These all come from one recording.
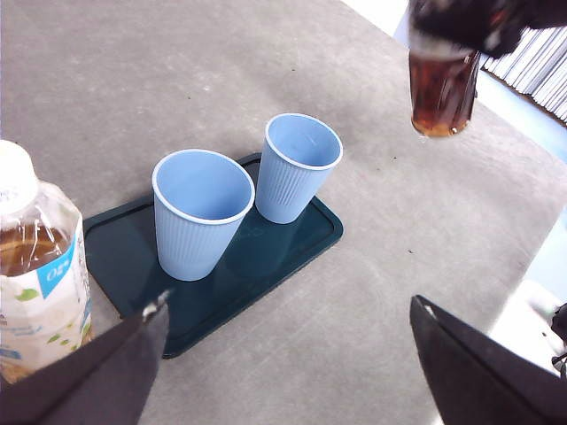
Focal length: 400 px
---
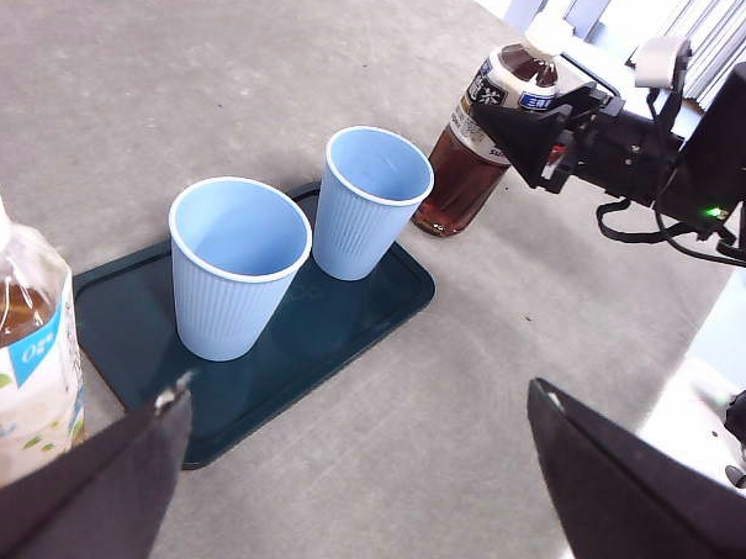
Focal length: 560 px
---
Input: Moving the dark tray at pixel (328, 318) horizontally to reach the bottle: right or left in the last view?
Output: right
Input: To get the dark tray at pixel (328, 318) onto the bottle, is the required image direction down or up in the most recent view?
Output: up
